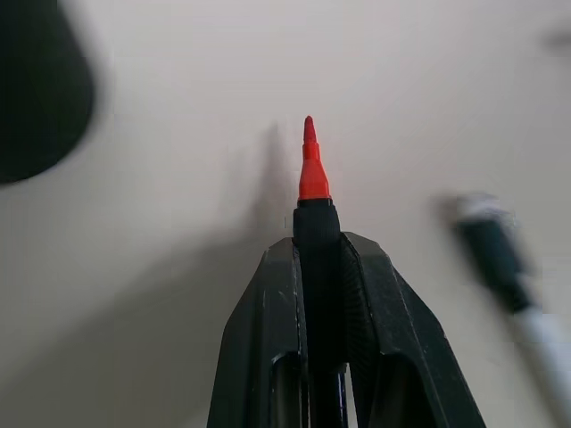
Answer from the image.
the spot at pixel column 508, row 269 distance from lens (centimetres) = 11.1
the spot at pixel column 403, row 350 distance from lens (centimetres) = 5.9
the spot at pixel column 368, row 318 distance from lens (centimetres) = 6.4
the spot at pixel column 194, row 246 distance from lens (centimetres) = 10.4
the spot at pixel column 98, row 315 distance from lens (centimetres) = 9.4
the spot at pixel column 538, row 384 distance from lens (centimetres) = 10.6
